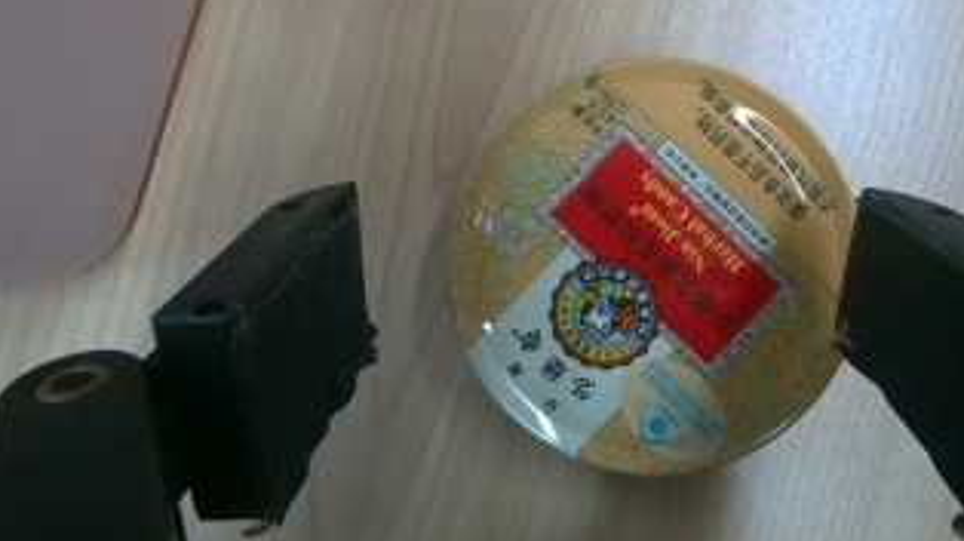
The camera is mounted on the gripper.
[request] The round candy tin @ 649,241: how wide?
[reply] 6.3 cm
